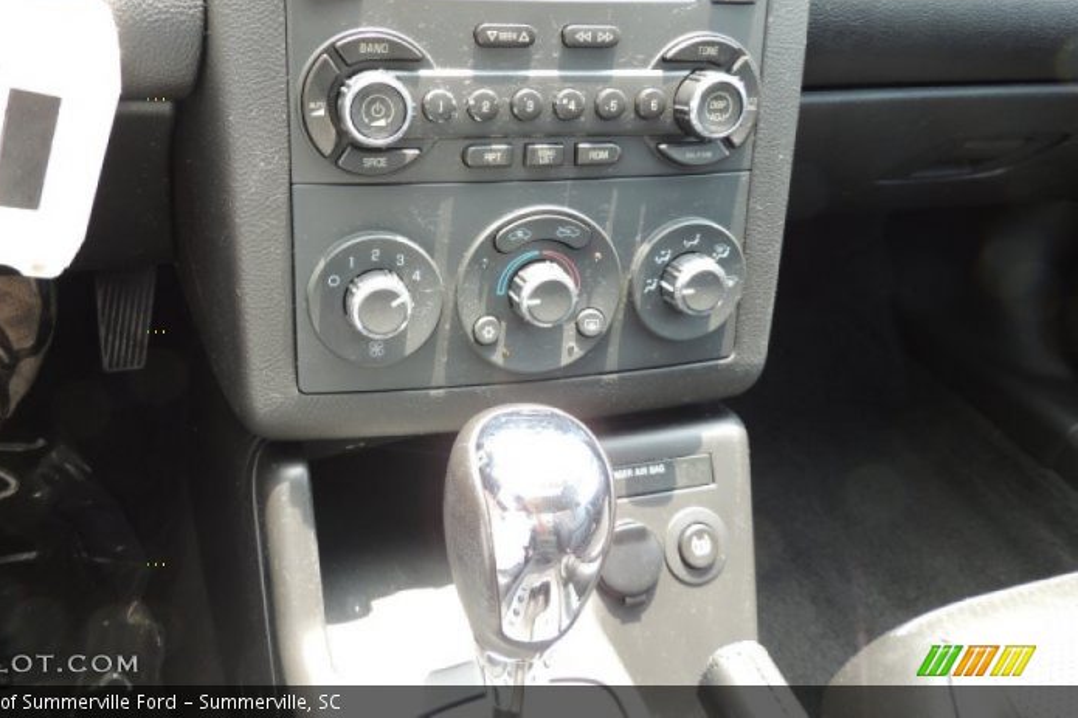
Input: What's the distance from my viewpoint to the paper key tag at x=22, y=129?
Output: 563 millimeters
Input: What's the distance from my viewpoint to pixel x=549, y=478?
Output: 564 millimeters
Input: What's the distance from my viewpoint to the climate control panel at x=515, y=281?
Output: 677 millimeters
